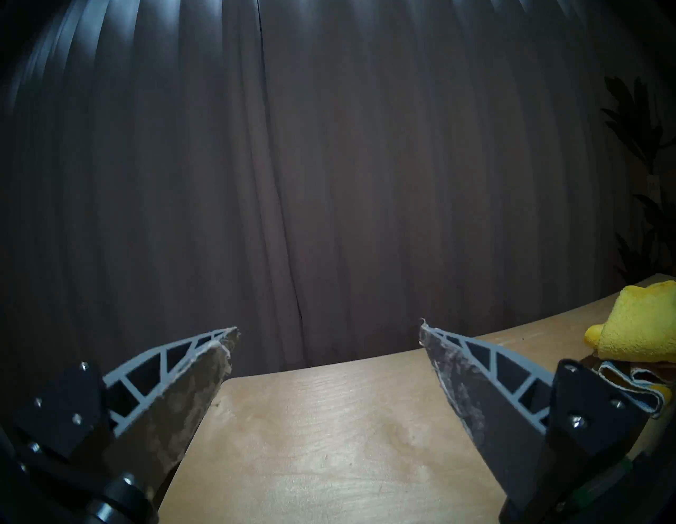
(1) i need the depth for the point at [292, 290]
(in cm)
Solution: Its depth is about 97.6 centimetres.
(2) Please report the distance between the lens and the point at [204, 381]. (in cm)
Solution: Approximately 8.1 centimetres.
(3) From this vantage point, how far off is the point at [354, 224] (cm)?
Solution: Close to 97.1 centimetres.
